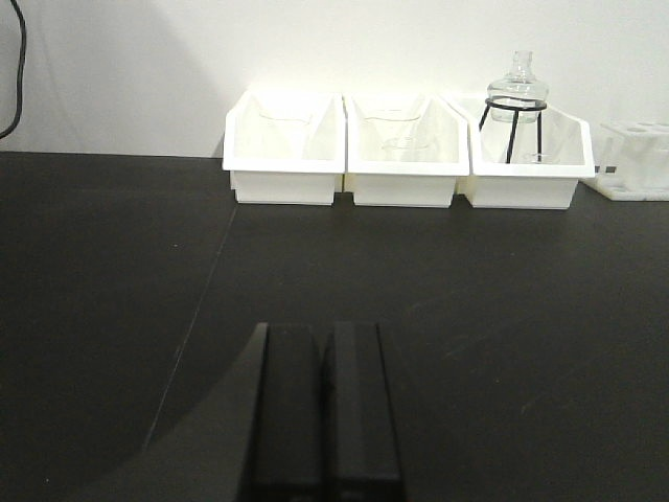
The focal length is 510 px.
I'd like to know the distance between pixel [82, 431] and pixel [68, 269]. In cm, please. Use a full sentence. distance from pixel [82, 431] to pixel [68, 269] is roughly 22.8 centimeters
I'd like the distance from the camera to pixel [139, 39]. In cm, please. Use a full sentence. The camera is separated from pixel [139, 39] by 79.6 centimeters.
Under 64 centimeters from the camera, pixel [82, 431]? Yes.
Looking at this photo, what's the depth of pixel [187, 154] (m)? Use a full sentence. Pixel [187, 154] appears at a camera distance of 0.877 meters.
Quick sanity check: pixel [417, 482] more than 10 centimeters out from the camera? No.
